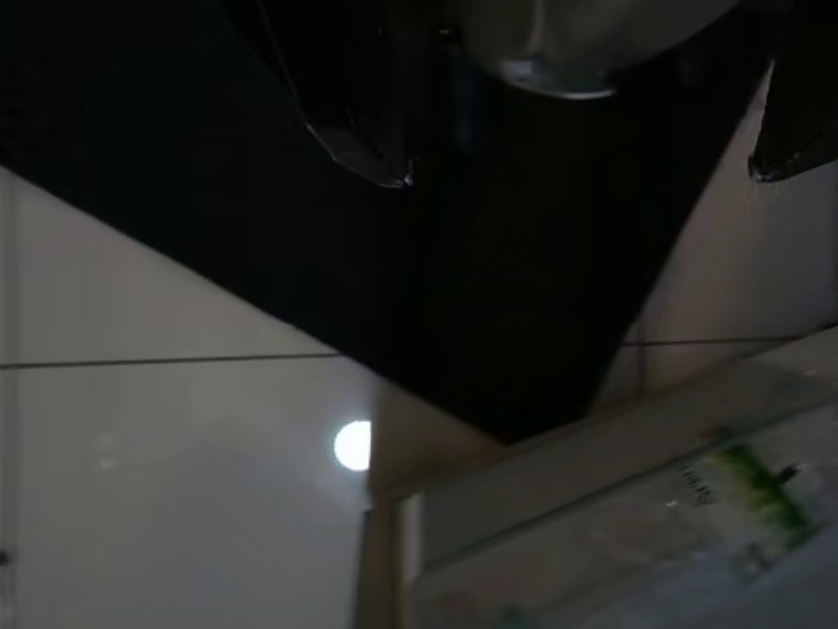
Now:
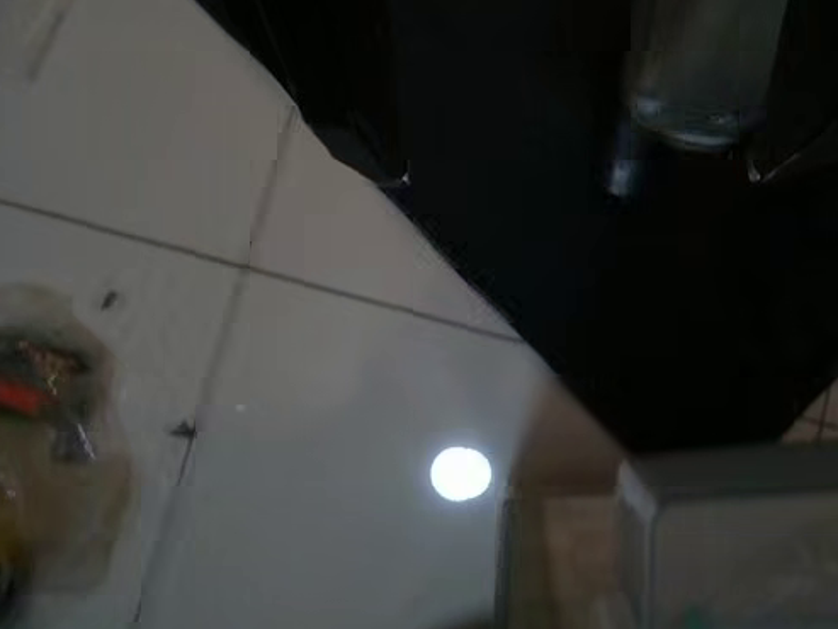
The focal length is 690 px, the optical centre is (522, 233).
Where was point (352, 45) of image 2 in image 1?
on the gripper
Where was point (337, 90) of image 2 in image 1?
on the gripper
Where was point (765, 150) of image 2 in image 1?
on the gripper
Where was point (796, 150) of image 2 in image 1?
on the gripper
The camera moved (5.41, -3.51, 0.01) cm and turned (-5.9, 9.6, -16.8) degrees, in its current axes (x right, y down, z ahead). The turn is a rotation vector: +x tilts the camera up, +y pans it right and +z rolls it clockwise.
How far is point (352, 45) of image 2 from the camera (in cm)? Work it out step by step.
In image 1: it moves with the camera, so can't triangulate
Depth ~ 7.9 cm
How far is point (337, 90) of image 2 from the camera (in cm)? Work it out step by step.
In image 1: it moves with the camera, so can't triangulate
Depth ~ 8.1 cm
